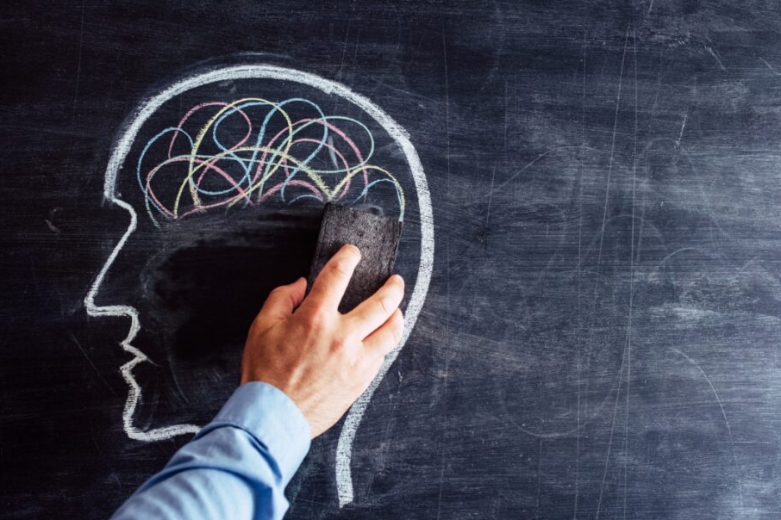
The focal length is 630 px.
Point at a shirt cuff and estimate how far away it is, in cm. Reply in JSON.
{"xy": [268, 423], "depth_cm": 49.9}
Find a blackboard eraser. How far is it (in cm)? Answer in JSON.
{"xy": [367, 242], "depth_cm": 62.4}
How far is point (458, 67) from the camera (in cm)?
66.6
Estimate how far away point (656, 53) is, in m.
0.679
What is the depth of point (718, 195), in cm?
68.1
